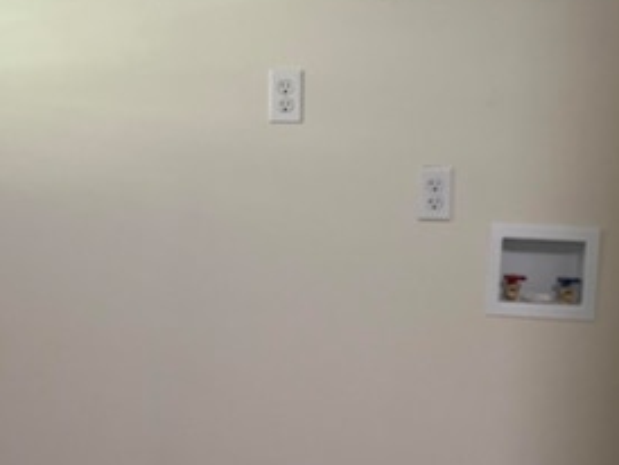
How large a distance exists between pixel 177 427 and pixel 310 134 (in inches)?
29.1

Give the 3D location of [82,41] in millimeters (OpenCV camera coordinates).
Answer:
(-500, -423, 1794)

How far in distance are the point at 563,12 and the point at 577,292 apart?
61 cm

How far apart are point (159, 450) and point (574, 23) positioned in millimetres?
1329

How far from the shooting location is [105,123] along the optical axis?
1821mm

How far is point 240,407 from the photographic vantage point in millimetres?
1900

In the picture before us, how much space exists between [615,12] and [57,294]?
138 centimetres

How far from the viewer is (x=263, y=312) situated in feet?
6.11

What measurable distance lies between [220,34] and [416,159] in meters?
0.51

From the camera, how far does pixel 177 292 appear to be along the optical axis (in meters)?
1.87

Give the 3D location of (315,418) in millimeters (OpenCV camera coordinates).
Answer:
(14, 420, 1895)

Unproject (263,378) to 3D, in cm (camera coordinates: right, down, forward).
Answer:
(-10, 33, 189)

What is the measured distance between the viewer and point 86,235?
6.12 ft

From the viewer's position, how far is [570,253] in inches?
71.6

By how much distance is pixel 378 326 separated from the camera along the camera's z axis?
1850mm

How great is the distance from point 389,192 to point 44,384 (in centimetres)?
91

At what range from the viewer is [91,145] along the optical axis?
1830 millimetres

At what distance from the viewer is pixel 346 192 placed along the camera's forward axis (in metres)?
1.81
